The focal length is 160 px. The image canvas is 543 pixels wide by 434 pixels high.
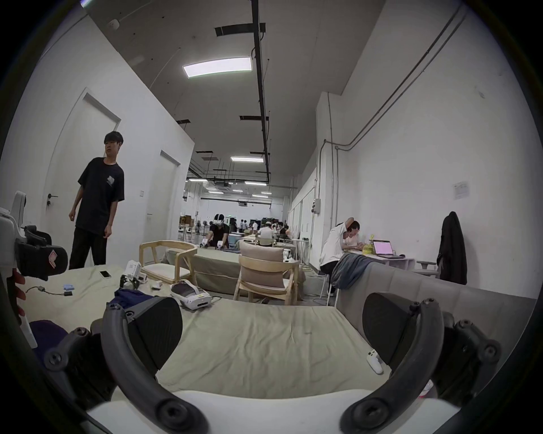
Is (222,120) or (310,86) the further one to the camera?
(222,120)

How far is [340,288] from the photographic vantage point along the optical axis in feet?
2.69

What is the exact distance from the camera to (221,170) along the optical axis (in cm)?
904.1

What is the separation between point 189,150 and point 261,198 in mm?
4839

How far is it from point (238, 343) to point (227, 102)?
6443mm

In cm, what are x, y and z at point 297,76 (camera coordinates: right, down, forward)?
(76.0, -406.2, 342.7)

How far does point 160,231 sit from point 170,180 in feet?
3.85

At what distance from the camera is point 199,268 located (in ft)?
6.50

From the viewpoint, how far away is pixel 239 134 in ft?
22.68

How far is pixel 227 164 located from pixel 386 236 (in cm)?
923.3

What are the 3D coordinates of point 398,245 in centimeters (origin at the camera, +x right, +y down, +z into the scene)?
(175.7, 38.2, 176.1)

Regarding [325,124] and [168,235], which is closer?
[168,235]

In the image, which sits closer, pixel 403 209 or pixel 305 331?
pixel 305 331

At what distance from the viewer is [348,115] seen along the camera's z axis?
349.9 cm

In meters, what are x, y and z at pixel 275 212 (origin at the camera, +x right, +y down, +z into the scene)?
(0.176, -0.235, 8.143)

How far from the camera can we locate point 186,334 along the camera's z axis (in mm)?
500

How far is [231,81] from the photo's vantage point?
3692mm

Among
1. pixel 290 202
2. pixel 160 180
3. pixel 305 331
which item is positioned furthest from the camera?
pixel 290 202

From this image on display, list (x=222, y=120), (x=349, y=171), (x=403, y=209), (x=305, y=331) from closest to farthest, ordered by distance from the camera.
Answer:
(x=305, y=331) < (x=403, y=209) < (x=349, y=171) < (x=222, y=120)

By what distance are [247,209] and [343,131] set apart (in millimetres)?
5630

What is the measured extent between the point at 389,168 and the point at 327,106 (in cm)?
308.1

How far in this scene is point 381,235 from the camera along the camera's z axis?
7.262 ft

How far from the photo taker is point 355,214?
10.571 feet
